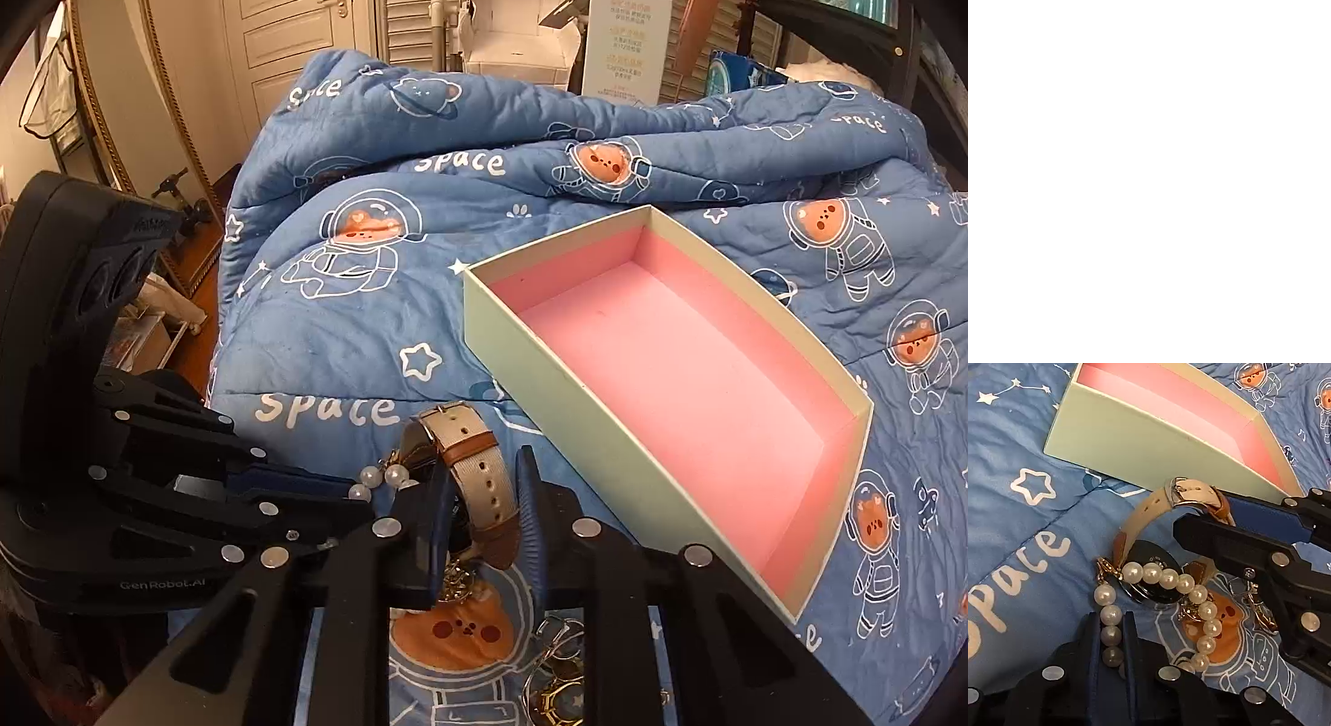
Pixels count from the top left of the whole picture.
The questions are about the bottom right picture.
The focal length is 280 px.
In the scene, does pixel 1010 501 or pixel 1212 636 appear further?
pixel 1212 636

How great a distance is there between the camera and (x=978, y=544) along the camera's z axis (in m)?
0.10

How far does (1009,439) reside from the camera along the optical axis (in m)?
0.13

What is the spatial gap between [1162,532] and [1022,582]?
0.09 metres

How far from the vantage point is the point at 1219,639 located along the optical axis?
148 millimetres

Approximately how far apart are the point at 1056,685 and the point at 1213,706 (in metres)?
0.04

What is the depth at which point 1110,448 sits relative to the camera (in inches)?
5.70

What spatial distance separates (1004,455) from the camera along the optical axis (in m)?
0.12

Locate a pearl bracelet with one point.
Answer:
[1161, 577]

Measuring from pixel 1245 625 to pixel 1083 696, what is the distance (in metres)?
0.13

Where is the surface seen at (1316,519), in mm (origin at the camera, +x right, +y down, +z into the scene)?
(84, -13, 122)

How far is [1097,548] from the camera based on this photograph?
135mm

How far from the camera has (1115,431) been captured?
13.6 centimetres

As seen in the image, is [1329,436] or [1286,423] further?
[1329,436]

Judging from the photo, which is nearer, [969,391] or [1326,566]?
[969,391]

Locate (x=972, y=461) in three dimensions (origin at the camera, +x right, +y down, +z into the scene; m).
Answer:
(-0.084, -0.041, 0.110)

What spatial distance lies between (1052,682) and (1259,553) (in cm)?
8.6

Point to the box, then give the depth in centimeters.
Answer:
(1141, 443), 14.3 centimeters

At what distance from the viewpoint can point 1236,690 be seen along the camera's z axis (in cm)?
13.5
